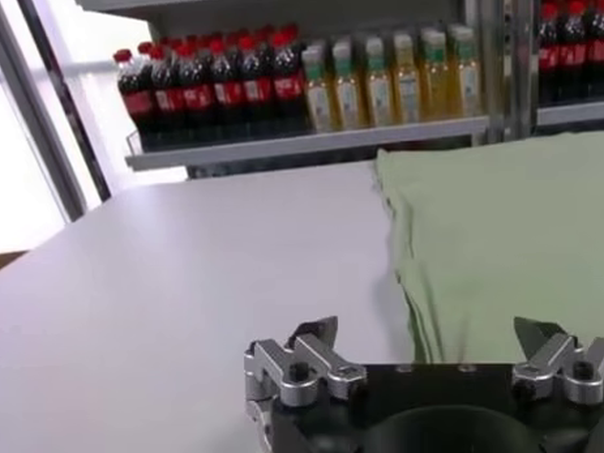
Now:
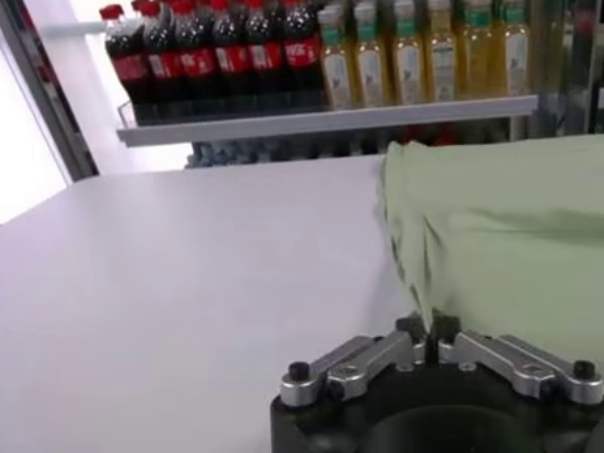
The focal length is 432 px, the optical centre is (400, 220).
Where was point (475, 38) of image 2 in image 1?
[434, 71]
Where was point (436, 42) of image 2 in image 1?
[402, 75]
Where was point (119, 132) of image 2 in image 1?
[126, 158]
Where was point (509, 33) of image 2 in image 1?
[462, 66]
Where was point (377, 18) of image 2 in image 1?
[352, 56]
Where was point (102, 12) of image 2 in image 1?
[115, 56]
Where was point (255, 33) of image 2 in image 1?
[248, 70]
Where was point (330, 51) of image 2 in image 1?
[313, 84]
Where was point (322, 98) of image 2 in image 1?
[307, 124]
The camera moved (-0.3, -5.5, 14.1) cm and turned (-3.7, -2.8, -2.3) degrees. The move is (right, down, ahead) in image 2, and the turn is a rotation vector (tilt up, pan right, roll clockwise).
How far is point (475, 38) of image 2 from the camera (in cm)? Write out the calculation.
Match in image 1: (434, 71)
Lens distortion: small
Without the rotation = (434, 71) rotated by (3.7, 2.8, 2.3) degrees = (463, 40)
Disparity in x = 463 - 475 = -12 px
Pixels from centre = 463 - 400 = 63 px
Depth = (focal length * move right - pixels from centre * move ahead) / disparity = (432 * (-0.3) - 63 * 14.1) / (-12) = (-129.6 - 888.3) / (-12) = -1017.9 / (-12) = 84.8 cm
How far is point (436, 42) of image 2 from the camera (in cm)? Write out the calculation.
Match in image 1: (402, 75)
Lens distortion: small
Without the rotation = (402, 75) rotated by (3.7, 2.8, 2.3) degrees = (430, 44)
Disparity in x = 430 - 436 = -6 px, too small to triangulate
Depth: about 84.1 cm
